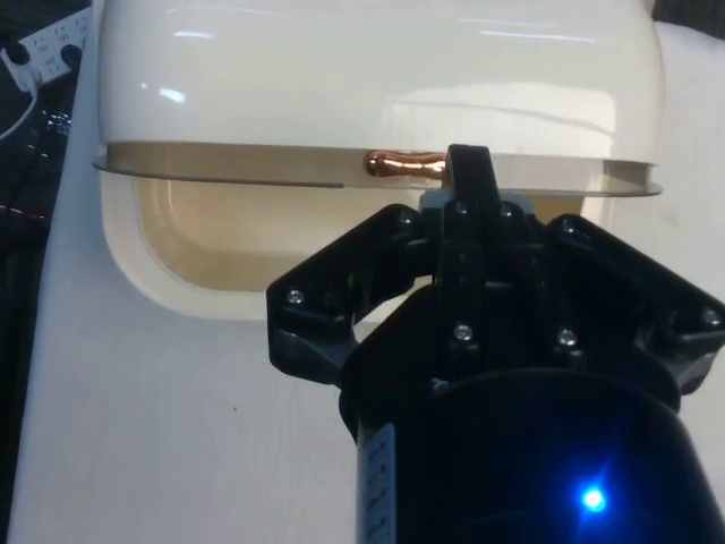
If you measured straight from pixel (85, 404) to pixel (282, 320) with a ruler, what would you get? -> 532 mm
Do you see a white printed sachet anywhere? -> nope
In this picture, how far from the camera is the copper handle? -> 332 mm
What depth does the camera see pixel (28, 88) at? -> 1262 mm
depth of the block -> I don't see the block anywhere in the frame.
